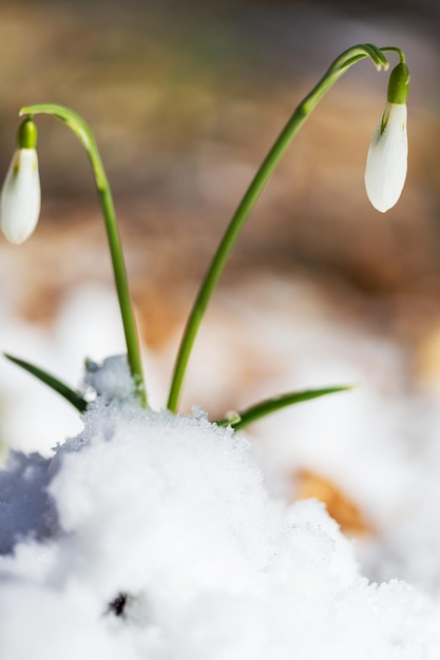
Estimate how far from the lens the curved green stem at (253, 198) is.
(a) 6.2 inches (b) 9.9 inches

(b)

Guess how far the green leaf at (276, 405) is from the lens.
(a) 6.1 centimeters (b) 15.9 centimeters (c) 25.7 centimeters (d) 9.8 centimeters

(c)

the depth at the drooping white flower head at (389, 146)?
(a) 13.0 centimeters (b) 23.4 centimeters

(b)

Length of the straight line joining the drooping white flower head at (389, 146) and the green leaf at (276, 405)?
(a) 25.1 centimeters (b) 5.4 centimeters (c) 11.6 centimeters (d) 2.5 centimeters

(b)

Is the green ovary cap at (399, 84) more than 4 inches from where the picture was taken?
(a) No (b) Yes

(b)

